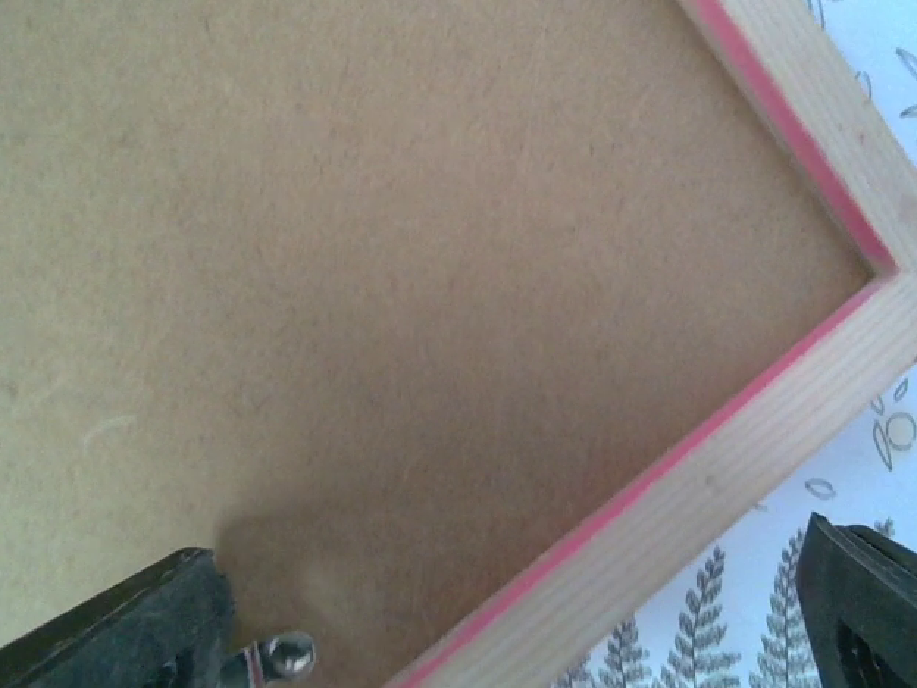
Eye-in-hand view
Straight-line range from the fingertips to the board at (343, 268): sixty millimetres.
